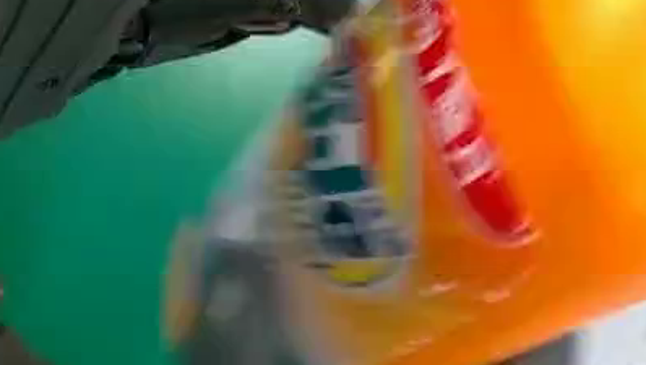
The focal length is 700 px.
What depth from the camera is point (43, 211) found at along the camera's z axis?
1.268ft

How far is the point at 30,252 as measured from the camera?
37.3 centimetres

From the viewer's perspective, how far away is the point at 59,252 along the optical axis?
383 mm

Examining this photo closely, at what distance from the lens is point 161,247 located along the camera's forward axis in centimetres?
43.1

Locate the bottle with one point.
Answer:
(622, 52)
